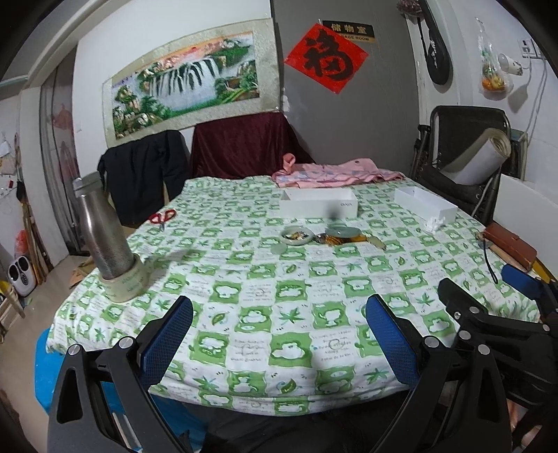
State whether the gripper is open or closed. The gripper is open.
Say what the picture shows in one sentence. The picture shows black gripper fingers in front of a table with a leaf-patterned cloth, with a metal bottle, white boxes and other small items on it.
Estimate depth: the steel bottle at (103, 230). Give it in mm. The camera is 244 millimeters from the steel bottle at (103, 230).
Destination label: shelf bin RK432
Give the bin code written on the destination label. The bin code is RK432.
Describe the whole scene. A table covered with a white cloth with a green leaf pattern stands in a room, with black gripper fingers in the foreground. On the table are a metal bottle, a pair of red-handled scissors, white boxes, a few round items near the middle and a bunched pinkish-red cloth. Behind it are chairs with dark garments draped over them, a landscape picture on the wall and a red diamond-shaped decoration.
